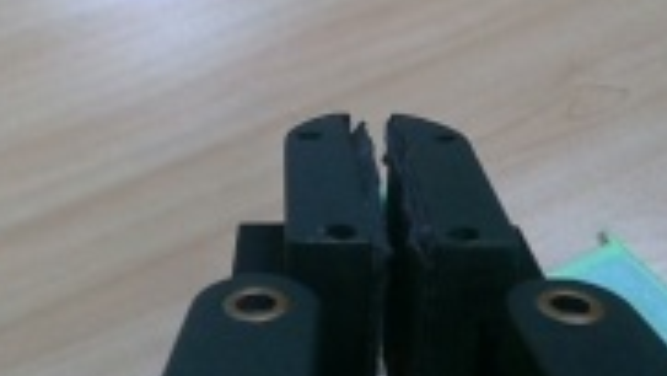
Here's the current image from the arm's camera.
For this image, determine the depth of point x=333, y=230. ~3.5 inches
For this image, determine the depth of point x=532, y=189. ~11.9 inches
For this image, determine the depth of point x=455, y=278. ~3.3 inches
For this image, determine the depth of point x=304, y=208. ~3.6 inches
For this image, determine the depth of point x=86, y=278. ~10.5 inches
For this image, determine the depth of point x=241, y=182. ~11.6 inches
